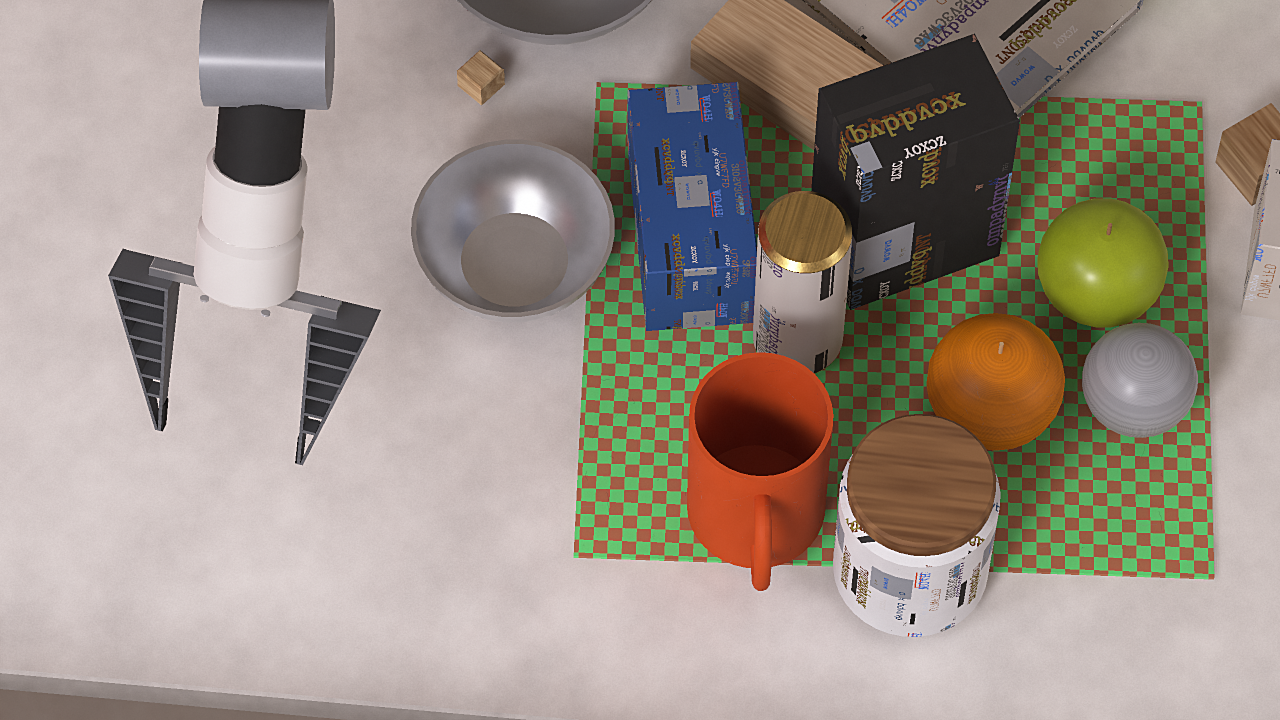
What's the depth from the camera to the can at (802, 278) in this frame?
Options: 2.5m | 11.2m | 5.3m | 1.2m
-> 2.5m
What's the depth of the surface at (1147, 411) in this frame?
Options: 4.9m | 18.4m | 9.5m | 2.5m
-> 2.5m
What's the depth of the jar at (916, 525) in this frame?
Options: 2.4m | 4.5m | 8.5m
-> 2.4m
